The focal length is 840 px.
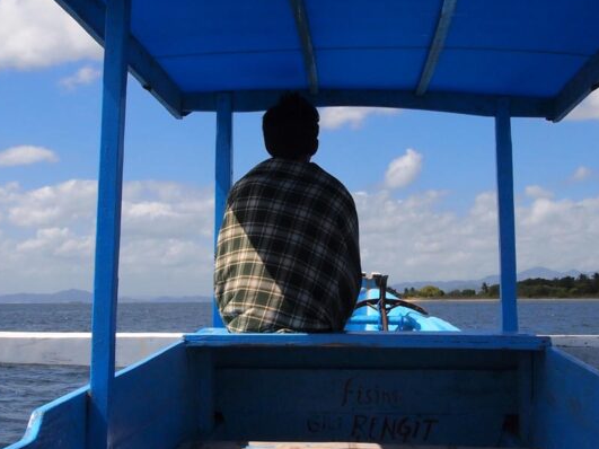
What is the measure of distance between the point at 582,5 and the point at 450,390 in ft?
6.54

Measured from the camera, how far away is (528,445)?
3926 mm

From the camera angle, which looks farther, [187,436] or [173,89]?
[173,89]

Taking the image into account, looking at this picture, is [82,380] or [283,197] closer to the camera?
[283,197]

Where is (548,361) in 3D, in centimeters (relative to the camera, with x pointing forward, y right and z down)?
(369, 112, 61)

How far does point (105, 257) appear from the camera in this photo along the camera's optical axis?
119 inches

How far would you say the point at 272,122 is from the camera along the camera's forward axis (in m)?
4.08

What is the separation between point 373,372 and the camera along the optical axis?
14.2 feet

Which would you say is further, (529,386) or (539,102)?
(539,102)

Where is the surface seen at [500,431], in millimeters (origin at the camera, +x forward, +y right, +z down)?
(4245, 1036, 1068)

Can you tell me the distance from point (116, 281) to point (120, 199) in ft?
0.98

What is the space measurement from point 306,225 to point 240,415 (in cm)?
125

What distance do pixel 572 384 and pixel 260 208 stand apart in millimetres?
1557

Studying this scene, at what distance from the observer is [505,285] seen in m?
5.55

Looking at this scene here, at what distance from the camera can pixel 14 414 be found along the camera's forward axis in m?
14.3

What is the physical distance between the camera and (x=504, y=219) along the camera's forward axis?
18.0 ft

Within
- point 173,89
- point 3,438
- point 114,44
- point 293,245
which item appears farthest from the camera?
point 3,438

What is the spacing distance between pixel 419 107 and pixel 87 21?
257 cm

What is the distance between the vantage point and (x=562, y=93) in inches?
199

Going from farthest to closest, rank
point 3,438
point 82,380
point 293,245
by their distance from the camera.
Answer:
1. point 82,380
2. point 3,438
3. point 293,245

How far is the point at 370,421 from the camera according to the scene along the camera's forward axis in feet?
14.2

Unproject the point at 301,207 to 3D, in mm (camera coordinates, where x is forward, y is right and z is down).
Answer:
(3818, 13, -78)

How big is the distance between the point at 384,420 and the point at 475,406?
18.9 inches
